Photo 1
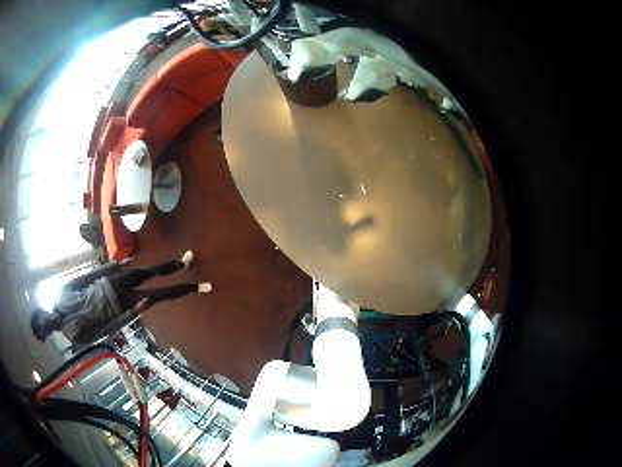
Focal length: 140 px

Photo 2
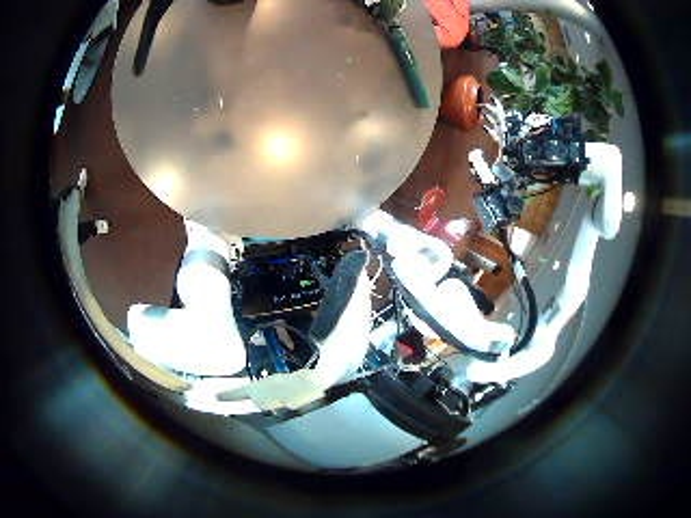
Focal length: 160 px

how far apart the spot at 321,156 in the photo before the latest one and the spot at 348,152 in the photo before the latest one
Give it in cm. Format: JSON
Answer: {"result_cm": 5.4}
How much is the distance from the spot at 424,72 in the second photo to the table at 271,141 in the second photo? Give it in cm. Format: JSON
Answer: {"result_cm": 49.3}
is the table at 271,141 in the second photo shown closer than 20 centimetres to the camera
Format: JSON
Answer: {"result": false}
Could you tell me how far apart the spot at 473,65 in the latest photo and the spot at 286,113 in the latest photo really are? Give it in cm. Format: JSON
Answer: {"result_cm": 354.4}
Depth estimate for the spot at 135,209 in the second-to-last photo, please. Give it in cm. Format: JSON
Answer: {"result_cm": 96.4}
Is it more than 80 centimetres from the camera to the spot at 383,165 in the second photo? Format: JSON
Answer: {"result": false}
